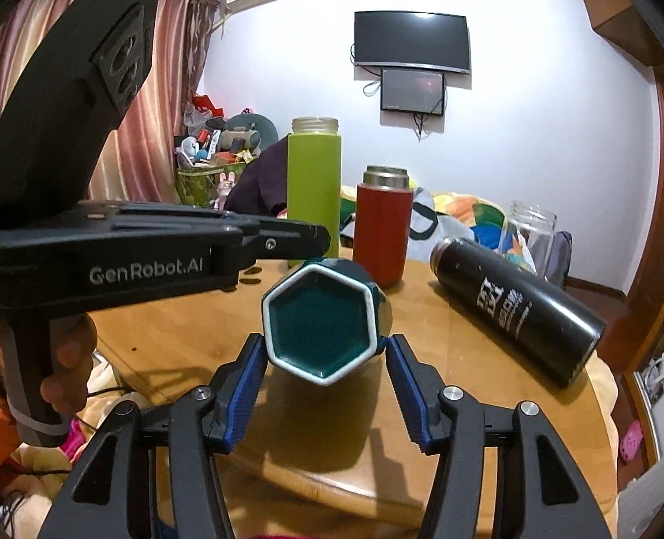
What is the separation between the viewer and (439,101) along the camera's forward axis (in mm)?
1334

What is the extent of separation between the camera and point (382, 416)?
0.145m

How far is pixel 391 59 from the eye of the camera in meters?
1.302

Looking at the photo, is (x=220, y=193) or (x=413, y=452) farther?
(x=220, y=193)

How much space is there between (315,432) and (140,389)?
4.93 inches

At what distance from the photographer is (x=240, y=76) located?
66.90 inches

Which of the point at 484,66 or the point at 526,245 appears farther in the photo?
the point at 484,66

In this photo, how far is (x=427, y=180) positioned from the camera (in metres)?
1.657

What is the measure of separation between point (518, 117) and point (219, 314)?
1912mm

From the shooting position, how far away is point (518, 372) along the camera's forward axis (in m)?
0.173

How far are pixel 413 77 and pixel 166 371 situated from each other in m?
1.810

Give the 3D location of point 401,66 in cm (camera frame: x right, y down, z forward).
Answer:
(44.7, -126.7, 131.8)

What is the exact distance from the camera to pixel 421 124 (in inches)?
59.00

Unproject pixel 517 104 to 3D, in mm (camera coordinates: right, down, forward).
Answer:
(1179, -1041, 1184)

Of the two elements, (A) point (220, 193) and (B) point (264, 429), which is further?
(A) point (220, 193)

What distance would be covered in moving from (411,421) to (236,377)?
61mm

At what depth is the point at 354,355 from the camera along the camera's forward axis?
0.097 m

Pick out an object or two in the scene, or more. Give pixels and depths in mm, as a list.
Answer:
- round wooden table (440,333): 224 mm
- teal hexagonal cup (323,329): 101 mm
